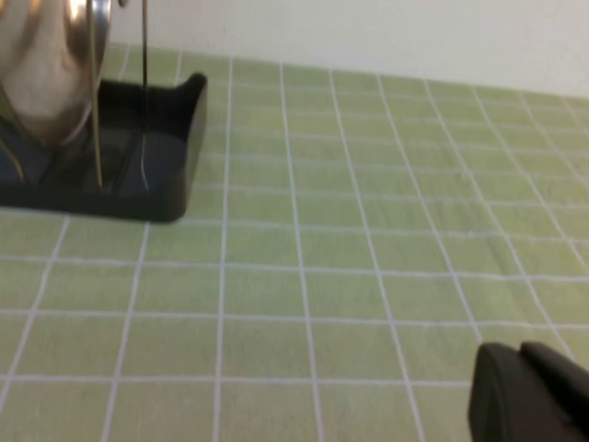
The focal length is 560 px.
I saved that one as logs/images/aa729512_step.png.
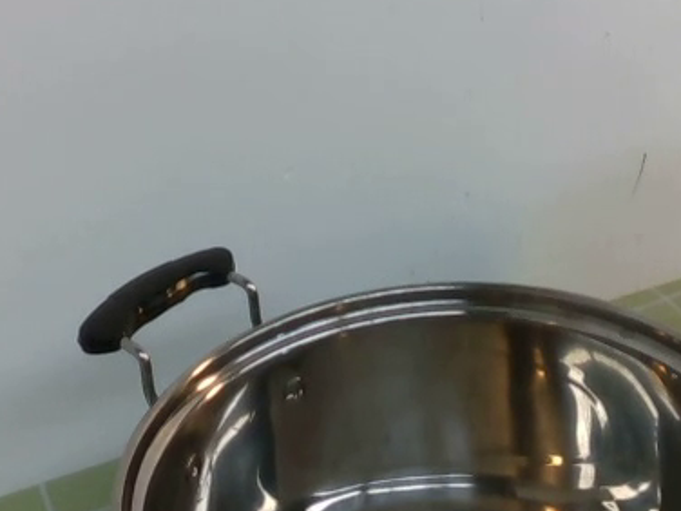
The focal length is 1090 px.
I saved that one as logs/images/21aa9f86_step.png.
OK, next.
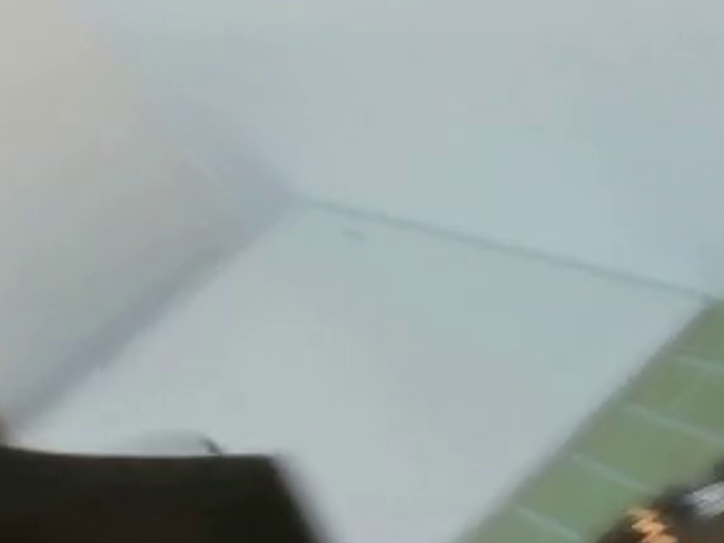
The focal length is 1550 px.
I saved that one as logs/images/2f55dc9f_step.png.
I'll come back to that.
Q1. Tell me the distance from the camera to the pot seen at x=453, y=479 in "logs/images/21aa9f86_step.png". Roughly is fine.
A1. 511 mm

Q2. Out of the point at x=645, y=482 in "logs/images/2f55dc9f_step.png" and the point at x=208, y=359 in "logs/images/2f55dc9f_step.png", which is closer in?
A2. the point at x=645, y=482 in "logs/images/2f55dc9f_step.png"

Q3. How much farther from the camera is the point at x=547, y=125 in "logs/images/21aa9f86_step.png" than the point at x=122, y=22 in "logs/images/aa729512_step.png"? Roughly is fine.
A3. 96 mm

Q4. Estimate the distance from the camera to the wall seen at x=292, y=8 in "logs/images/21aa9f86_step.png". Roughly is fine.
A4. 556 mm

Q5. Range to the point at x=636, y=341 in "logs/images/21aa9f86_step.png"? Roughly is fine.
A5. 458 mm

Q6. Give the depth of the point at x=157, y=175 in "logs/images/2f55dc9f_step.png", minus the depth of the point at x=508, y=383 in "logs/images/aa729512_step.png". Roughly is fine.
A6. 1265 mm

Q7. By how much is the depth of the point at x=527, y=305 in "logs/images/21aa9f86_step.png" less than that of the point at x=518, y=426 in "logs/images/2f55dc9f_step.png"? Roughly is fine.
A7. 422 mm

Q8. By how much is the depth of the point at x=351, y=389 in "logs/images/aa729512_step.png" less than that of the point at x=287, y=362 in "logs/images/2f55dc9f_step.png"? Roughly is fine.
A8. 837 mm

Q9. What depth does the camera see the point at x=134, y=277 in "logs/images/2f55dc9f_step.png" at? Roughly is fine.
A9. 1366 mm

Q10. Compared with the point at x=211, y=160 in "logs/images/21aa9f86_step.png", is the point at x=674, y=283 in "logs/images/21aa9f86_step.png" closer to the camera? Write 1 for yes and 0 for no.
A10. 0

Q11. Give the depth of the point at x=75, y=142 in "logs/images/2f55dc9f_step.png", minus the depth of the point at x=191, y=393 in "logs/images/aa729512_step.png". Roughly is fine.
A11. 1033 mm

